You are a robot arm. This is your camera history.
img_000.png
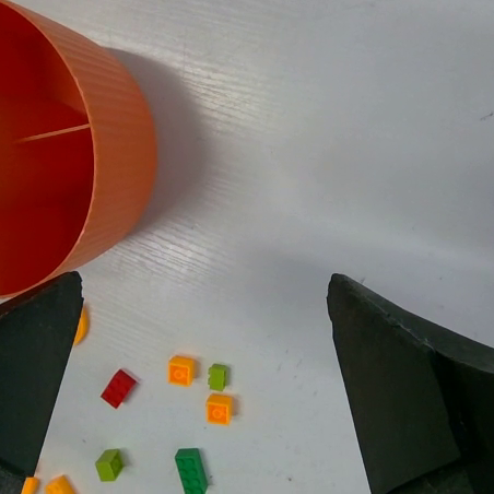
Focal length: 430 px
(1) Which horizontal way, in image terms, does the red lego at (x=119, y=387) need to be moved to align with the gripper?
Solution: right
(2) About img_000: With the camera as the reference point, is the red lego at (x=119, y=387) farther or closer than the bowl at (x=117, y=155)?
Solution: farther
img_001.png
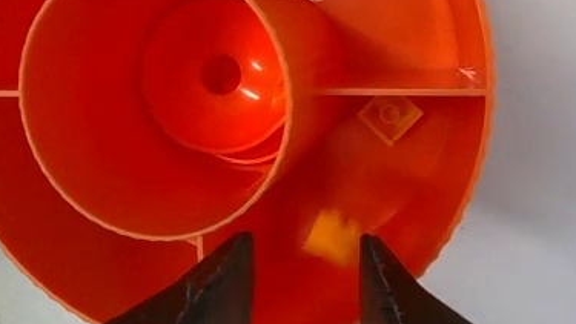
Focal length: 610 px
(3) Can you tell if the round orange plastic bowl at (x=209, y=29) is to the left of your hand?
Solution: Yes
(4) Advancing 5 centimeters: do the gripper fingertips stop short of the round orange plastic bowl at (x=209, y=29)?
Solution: Yes
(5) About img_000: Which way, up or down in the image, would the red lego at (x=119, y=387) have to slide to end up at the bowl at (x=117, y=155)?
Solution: up
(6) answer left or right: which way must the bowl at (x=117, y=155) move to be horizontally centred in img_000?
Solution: right
